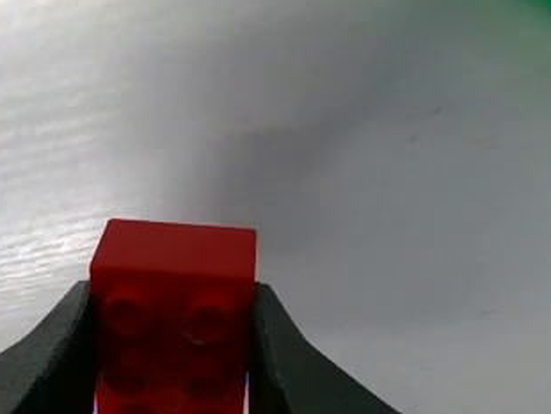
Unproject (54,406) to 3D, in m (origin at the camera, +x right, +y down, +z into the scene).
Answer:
(-0.032, 0.028, 0.096)

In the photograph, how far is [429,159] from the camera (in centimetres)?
21.5

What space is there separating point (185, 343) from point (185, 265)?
0.016m

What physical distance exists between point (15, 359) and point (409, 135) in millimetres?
145

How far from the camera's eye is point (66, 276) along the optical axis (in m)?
0.215

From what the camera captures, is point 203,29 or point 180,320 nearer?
point 180,320

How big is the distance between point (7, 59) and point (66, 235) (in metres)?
0.056

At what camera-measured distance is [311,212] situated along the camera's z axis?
0.217m

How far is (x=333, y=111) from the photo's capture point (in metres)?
0.207

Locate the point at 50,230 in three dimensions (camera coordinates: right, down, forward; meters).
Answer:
(-0.070, 0.007, 0.210)

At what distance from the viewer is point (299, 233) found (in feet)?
0.718

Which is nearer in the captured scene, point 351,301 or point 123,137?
point 123,137

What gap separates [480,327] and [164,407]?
135 mm

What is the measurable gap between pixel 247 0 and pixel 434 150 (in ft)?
0.234

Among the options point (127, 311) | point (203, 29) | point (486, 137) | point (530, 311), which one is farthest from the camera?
point (530, 311)

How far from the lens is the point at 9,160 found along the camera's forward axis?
0.659ft

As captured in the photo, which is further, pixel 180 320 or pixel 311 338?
pixel 311 338

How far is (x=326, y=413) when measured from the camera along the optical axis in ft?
0.266

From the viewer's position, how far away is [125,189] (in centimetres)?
20.8

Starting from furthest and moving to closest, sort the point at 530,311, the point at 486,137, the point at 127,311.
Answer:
the point at 530,311 > the point at 486,137 > the point at 127,311

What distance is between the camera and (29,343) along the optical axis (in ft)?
0.339

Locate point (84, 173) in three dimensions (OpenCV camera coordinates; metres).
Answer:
(-0.058, -0.010, 0.205)

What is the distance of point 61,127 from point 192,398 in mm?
100
